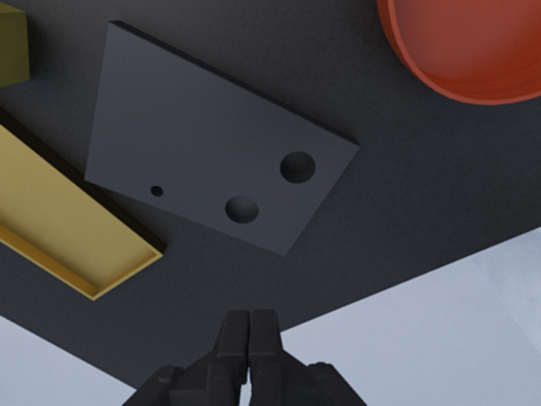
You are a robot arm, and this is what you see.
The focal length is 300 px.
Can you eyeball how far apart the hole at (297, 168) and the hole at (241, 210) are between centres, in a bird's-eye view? 4.8cm
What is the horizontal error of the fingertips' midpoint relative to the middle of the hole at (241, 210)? 2.1cm
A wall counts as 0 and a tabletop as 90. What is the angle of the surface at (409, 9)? 90°
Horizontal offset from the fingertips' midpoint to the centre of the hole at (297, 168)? 2.8cm
